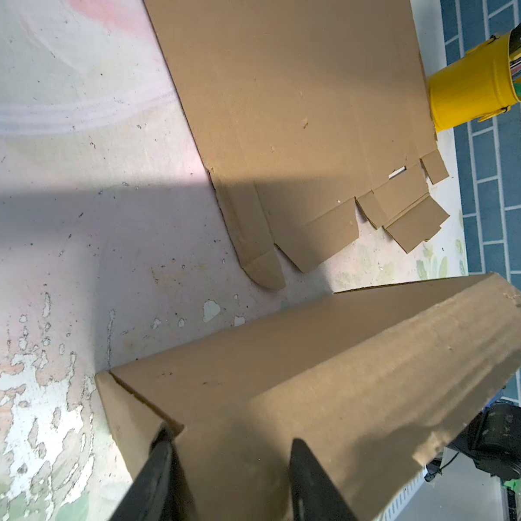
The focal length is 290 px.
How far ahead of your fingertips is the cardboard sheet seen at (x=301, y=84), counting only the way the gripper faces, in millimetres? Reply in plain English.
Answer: The approach depth from the fingertips to the cardboard sheet seen at (x=301, y=84) is about 351 millimetres.
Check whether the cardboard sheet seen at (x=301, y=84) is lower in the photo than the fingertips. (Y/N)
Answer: N.
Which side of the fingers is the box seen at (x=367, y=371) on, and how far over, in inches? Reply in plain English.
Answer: The off-center distance of the box seen at (x=367, y=371) from the gripper centerline is 2.5 inches to the right.
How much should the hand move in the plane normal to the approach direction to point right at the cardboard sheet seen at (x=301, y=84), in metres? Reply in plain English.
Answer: To line the gripper up with the cardboard sheet seen at (x=301, y=84) in its own frame, it should move 0.094 metres to the right and 0.131 metres up.
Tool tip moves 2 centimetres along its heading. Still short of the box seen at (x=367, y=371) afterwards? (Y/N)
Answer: Y
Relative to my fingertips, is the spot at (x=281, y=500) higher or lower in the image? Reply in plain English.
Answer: In the image, the spot at (x=281, y=500) appears lower than the fingertips.
